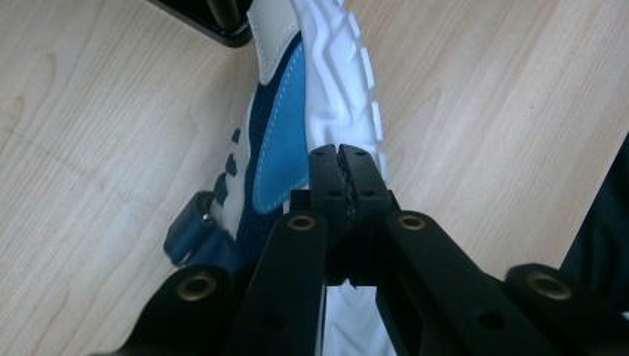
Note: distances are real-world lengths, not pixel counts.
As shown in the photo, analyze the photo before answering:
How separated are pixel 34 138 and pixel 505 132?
30.7 centimetres

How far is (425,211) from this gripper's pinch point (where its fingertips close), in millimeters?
115

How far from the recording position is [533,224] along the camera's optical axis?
209 millimetres

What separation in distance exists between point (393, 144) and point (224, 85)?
118 mm

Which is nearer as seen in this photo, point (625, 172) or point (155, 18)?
point (155, 18)

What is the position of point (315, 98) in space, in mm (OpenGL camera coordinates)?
(0, 32, -131)

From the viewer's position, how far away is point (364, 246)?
8.7 centimetres

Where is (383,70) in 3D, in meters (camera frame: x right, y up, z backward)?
(0.046, 0.072, -0.215)

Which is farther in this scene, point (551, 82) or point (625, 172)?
point (625, 172)

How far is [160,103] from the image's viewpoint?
0.685 ft

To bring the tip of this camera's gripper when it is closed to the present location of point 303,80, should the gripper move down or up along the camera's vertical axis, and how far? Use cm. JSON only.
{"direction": "up", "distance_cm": 4.1}

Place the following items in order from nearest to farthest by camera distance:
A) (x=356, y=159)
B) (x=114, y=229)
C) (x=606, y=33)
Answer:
(x=356, y=159)
(x=114, y=229)
(x=606, y=33)

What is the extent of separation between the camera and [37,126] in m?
0.205

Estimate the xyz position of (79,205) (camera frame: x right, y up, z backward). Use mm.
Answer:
(-149, -17, -202)

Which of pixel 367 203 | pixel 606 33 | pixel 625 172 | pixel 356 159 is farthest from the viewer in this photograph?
pixel 625 172

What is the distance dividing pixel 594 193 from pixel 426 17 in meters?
0.163

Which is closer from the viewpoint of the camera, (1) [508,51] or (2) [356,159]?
(2) [356,159]

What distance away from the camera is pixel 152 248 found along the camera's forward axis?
201mm

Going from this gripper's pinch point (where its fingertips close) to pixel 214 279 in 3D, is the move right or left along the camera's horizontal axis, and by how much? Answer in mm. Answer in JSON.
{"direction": "left", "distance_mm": 29}

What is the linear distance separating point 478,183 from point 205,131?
0.595ft

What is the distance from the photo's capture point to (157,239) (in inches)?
7.94

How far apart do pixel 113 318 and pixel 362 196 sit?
194mm

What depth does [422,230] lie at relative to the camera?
0.245ft

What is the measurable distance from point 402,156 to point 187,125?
0.141m

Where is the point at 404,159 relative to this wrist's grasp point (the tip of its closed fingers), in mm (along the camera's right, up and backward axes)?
(49, 14, -99)

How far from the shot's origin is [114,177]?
0.204 m

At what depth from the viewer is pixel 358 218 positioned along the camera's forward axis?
3.38 inches
